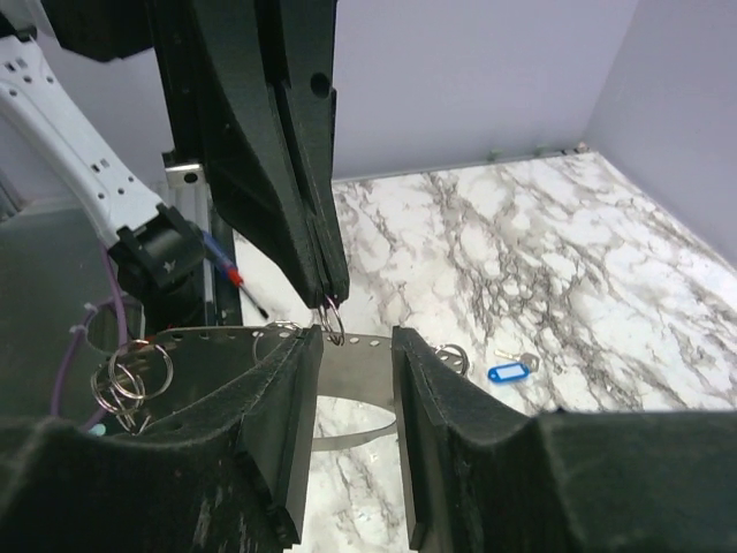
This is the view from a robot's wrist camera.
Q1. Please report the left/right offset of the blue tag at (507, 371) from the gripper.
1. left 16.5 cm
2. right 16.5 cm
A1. 2

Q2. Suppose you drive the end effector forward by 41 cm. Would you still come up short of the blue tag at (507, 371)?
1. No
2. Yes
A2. 1

